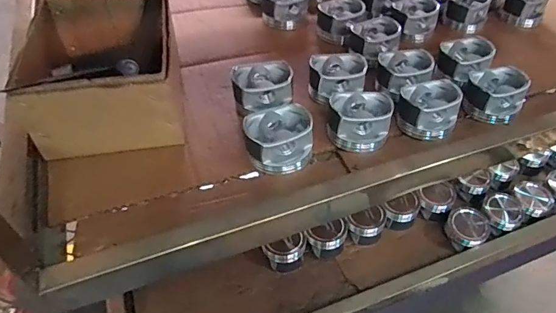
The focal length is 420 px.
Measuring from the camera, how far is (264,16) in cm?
71.9

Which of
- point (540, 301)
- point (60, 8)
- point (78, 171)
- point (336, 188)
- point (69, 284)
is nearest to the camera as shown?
point (69, 284)

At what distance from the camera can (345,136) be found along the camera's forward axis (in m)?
0.49

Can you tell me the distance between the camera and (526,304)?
44.21 inches

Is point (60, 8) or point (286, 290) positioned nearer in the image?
point (60, 8)

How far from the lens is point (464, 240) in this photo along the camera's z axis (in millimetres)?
725

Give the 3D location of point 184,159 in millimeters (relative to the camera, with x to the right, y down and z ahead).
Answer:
(-104, 4, 504)

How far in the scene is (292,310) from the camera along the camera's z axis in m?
0.67

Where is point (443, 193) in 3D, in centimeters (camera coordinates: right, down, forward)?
(32.1, 7.2, 77.1)

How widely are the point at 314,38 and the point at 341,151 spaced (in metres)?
0.27

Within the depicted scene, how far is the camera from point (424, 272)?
0.68 m

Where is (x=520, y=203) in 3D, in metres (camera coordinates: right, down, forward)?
(0.461, 0.089, 0.739)

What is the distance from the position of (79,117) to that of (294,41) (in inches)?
13.79

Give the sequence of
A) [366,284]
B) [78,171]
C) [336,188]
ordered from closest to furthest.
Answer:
[336,188] → [78,171] → [366,284]

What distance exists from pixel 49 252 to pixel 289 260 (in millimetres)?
382

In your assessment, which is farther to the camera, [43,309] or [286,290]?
[286,290]

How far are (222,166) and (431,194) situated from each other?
1.496 ft

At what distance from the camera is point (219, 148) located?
0.52 metres

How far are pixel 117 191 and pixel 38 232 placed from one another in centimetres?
7.8

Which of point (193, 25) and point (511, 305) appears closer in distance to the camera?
point (193, 25)

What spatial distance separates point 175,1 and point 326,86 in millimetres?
359

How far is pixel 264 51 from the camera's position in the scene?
2.246 feet

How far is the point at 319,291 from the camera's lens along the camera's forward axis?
0.69 m
